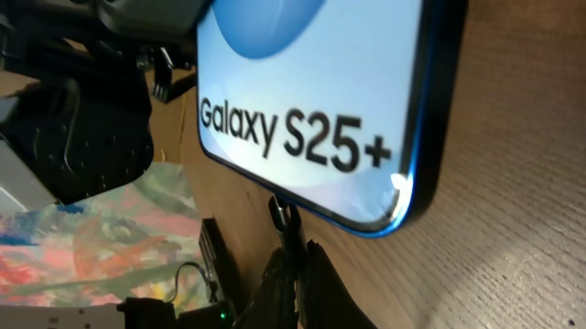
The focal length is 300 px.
> Depth reading at the point at (231, 81)?
A. 1.7 inches
B. 0.6 inches
C. 1.0 inches
D. 2.9 inches
D.
> how far is it the point at (537, 162) to the point at (185, 269)
A. 45.5 inches
B. 69.5 inches
C. 106.1 inches
D. 29.8 inches
A.
> Please report the distance between the lens and the point at (525, 149).
A. 5.3 inches
B. 8.6 inches
C. 3.3 inches
D. 14.0 inches
A.
